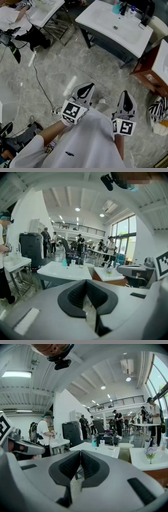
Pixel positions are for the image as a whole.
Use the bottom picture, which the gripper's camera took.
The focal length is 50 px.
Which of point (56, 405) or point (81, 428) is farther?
point (81, 428)

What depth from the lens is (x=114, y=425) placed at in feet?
10.516

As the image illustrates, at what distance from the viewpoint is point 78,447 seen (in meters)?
0.843

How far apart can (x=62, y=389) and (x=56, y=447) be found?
2043mm

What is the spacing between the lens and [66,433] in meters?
1.777

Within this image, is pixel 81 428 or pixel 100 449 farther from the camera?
pixel 81 428

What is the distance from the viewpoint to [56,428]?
1672 mm

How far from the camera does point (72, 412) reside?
310.8 centimetres

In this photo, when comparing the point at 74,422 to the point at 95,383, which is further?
the point at 95,383

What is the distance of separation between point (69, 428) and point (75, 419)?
140.8 centimetres

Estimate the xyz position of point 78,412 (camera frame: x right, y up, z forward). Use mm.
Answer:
(-393, 1118, 3517)

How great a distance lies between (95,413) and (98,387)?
3.735m

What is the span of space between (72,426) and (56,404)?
1.052 meters

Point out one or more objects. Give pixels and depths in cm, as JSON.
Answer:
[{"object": "white pump bottle", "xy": [102, 441], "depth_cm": 76.9}]

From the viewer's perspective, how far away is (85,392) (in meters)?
6.352

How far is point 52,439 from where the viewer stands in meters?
1.505

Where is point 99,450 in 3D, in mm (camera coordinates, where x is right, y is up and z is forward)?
(226, -332, 686)

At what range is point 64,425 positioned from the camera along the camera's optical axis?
5.915ft
